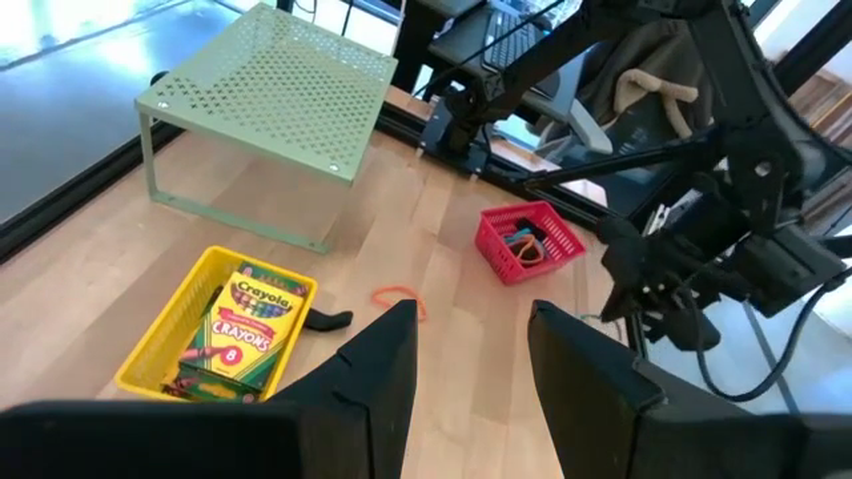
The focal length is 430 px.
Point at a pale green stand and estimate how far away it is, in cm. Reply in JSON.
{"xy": [280, 91], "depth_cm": 46.1}
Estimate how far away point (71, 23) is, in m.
1.854
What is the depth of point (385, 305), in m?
0.509
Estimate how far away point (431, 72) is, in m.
0.991
